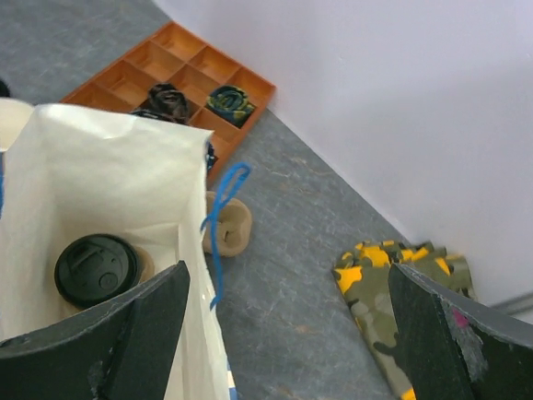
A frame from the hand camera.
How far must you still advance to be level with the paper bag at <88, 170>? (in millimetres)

around 206 millimetres

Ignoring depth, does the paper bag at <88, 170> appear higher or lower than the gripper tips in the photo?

higher

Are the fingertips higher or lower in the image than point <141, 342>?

higher

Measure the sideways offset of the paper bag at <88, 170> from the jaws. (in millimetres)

212 millimetres left

